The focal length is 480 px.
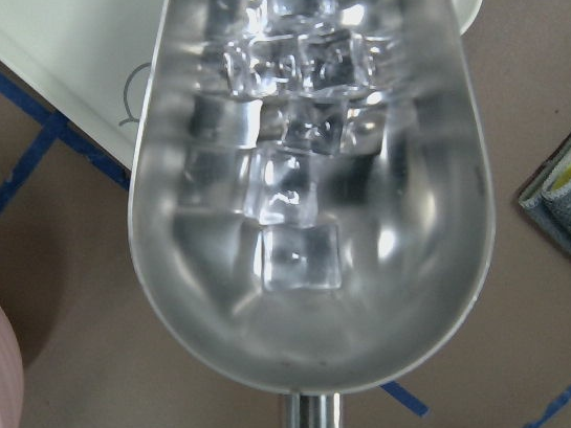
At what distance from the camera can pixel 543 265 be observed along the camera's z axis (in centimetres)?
34.0

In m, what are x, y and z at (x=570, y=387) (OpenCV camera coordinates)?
(0.217, 0.133, 0.374)

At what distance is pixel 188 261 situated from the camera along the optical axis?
0.149 metres

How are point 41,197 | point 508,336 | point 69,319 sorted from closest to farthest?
point 41,197
point 69,319
point 508,336

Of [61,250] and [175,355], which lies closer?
[61,250]

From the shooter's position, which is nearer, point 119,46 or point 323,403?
point 323,403

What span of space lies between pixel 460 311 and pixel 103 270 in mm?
243

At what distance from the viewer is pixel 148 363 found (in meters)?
0.341

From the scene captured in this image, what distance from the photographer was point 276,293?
148mm

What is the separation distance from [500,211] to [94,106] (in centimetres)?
26.5

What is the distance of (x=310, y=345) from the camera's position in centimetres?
13.6

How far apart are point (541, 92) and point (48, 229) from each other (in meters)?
0.320

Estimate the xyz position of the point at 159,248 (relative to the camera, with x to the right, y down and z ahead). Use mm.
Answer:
(-39, 11, 148)

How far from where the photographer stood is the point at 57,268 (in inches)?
12.37

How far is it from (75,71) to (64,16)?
0.030 meters

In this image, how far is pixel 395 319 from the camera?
145 mm

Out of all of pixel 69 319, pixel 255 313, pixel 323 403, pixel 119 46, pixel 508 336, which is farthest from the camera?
pixel 508 336

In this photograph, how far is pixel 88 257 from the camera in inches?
12.34

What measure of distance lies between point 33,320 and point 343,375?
27.3cm

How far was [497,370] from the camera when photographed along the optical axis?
364 mm

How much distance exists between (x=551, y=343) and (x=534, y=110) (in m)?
0.173

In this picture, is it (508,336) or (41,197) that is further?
(508,336)

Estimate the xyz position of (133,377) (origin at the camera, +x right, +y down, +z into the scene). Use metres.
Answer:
(-0.109, 0.118, 0.343)
